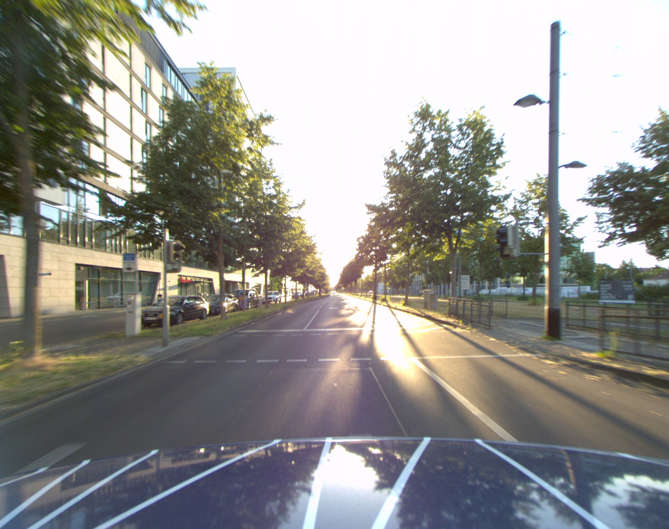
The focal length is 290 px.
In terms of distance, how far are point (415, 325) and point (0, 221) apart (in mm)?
13659

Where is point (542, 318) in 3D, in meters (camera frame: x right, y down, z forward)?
(10.43, 2.73, 14.53)

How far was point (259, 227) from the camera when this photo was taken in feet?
71.3

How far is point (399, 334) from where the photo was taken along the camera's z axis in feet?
35.0

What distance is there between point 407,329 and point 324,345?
454 cm

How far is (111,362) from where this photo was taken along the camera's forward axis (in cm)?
667

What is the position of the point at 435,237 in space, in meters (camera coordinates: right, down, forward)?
(5.90, -1.51, 17.34)

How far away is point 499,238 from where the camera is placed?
8233 mm

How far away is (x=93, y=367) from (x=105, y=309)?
21924 mm

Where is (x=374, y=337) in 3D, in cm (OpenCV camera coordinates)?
(141, 258, 1006)

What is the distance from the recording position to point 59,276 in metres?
19.4

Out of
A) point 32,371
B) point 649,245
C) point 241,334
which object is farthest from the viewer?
point 649,245

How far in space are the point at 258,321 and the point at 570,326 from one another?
14.4 metres

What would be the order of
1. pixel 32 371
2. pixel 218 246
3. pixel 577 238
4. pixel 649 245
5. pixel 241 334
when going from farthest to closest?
pixel 649 245, pixel 577 238, pixel 218 246, pixel 241 334, pixel 32 371

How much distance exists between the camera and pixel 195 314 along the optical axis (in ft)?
49.2

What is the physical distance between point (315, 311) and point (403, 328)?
40.0 feet

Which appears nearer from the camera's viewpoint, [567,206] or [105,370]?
[105,370]

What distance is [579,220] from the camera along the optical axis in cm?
2393

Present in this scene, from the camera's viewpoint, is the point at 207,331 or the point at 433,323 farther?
the point at 433,323

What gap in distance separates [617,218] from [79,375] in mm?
25416

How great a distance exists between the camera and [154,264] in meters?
30.0

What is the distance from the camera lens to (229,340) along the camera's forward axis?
987cm

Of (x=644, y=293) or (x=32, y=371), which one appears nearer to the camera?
(x=32, y=371)
